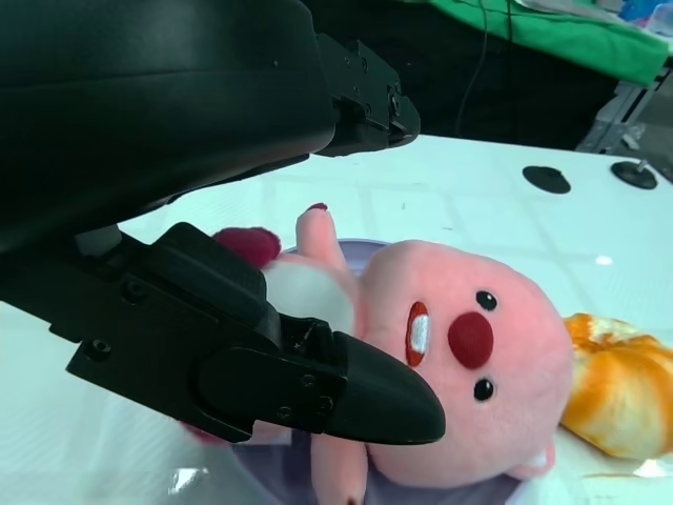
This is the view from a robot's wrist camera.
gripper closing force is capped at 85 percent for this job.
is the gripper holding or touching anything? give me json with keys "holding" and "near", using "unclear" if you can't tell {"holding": "unclear", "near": "pink plush toy"}
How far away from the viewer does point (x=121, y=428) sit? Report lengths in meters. 0.215 meters
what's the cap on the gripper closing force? 85 percent
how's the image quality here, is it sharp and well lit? it's brightly lit but a bit soft, with some glare on the white surface.
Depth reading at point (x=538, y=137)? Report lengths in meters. 0.796 meters
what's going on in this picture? a black robot gripper is over a pink plush toy lying on a purplish plate or shallow dish on a white table, with an orange and cream item off to the right.
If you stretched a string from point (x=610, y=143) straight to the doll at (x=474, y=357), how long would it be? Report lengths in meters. 0.822 meters
